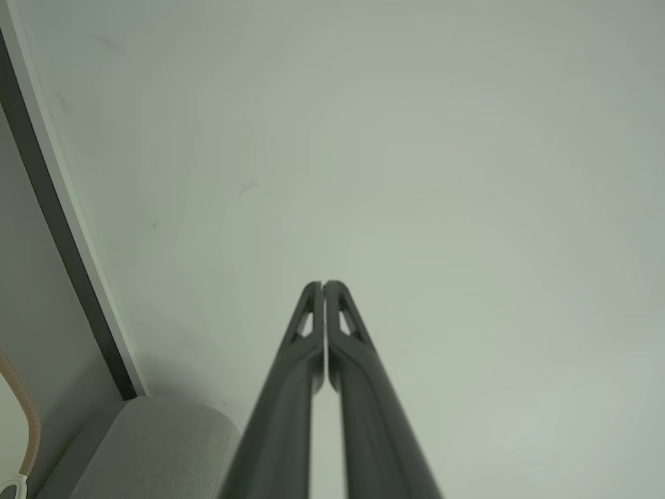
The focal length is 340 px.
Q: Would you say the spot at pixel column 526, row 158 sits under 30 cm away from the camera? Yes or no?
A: No
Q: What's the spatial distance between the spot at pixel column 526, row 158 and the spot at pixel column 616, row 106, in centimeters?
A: 14.0 cm
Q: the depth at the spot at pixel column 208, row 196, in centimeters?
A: 57.3 cm
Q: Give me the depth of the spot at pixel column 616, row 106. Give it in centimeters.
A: 51.3 cm
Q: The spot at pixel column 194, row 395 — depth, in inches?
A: 31.8 in
